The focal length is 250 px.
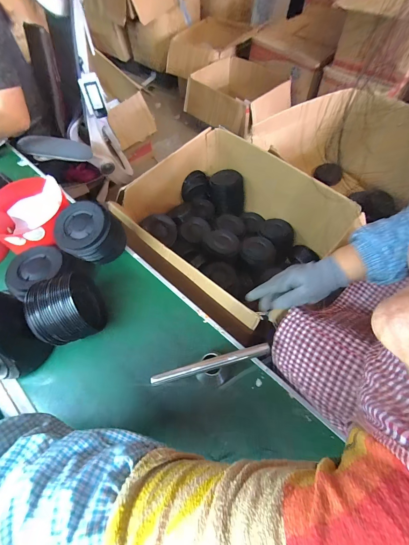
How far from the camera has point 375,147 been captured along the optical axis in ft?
3.892

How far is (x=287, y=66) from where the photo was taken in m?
2.042

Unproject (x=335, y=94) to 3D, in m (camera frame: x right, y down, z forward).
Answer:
(0.506, -0.687, 0.969)

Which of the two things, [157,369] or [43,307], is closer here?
[43,307]

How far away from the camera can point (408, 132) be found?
109.9 cm

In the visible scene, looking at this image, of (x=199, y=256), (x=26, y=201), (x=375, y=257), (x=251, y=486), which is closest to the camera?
(x=251, y=486)

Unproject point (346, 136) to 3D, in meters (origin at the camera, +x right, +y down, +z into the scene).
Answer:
(0.648, -0.619, 1.144)

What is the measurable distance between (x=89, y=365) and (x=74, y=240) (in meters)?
0.255

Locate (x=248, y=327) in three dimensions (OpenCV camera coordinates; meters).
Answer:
(0.100, 0.126, 0.571)

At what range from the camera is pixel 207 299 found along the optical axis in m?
0.610

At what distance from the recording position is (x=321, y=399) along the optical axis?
1.341 feet

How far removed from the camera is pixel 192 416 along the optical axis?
1.440 ft

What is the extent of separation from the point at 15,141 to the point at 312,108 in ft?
3.677

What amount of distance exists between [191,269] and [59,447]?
426 millimetres

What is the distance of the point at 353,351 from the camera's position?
40.2cm

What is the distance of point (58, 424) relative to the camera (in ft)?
1.050

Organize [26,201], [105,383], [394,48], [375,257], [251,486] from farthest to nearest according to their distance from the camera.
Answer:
[394,48]
[26,201]
[105,383]
[375,257]
[251,486]

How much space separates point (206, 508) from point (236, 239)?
30.45 inches

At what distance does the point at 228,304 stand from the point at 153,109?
234.8 centimetres

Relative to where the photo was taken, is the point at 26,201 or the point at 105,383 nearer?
the point at 105,383

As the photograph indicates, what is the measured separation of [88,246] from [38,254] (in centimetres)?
12.0

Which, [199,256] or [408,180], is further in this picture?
[408,180]

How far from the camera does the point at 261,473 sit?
0.191 meters
